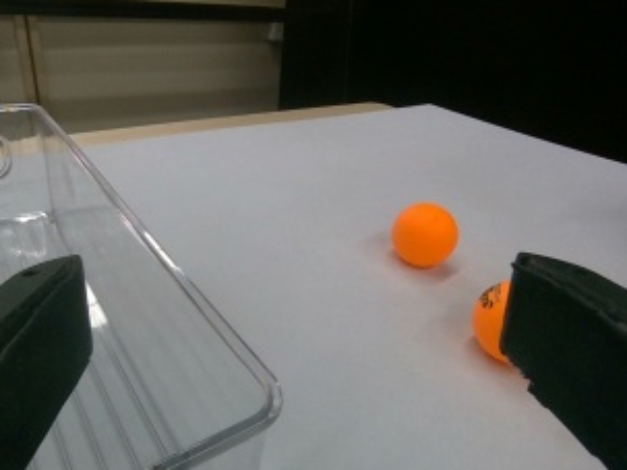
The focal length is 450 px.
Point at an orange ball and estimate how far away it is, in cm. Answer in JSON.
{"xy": [425, 226], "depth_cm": 27.0}
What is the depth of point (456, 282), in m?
0.275
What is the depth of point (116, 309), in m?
0.219
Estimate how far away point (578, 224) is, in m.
0.365
